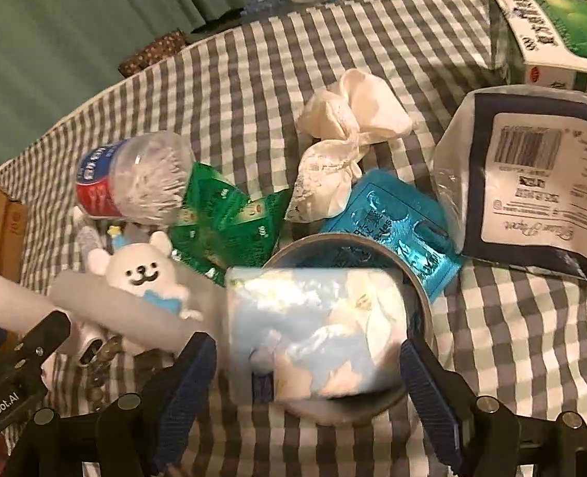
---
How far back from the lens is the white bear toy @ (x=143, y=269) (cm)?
About 15.9 centimeters
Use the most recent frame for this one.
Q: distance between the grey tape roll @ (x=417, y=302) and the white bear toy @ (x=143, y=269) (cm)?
About 13.7 centimeters
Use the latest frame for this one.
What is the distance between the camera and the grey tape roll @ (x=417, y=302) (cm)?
About 12.1 centimeters
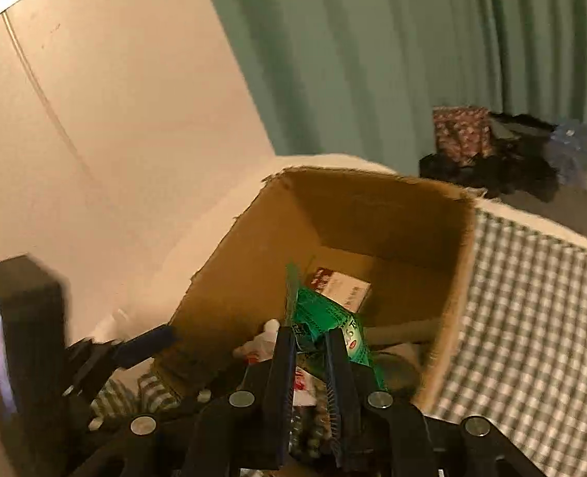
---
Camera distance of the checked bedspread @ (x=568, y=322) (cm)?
About 25.2 centimeters
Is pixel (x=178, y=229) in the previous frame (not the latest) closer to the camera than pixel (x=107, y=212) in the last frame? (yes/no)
Yes
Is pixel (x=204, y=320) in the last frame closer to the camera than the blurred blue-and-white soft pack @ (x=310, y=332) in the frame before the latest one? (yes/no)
No
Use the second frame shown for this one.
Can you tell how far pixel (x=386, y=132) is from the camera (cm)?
About 95.9 centimeters
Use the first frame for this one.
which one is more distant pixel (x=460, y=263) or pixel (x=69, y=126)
Pixel (x=69, y=126)
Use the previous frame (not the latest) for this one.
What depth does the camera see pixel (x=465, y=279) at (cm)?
About 13.7 centimeters
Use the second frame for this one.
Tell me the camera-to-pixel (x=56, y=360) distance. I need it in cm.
About 8.8 centimeters
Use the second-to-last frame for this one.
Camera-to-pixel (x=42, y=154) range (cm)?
About 32.7 centimeters
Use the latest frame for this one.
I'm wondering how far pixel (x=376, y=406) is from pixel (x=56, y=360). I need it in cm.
About 11.1 centimeters
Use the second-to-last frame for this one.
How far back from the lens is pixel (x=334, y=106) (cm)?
About 14.6 centimeters
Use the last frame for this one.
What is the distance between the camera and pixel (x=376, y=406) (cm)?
About 7.1 centimeters
